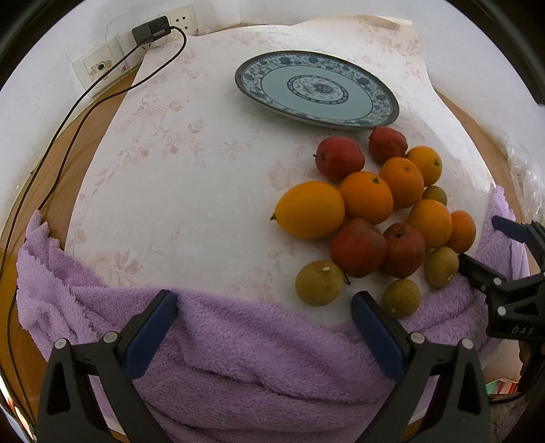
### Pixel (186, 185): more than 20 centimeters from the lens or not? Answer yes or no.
No.

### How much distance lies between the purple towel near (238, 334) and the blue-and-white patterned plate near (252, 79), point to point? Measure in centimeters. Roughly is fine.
Approx. 23 centimeters.

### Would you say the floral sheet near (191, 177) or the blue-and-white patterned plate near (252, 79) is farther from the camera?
The blue-and-white patterned plate.

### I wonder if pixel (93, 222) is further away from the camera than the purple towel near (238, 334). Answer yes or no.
Yes.

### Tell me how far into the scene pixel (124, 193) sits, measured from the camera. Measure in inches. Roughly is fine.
Approx. 5 inches.

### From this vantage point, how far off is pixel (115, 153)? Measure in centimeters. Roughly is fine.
Approx. 16 centimeters.

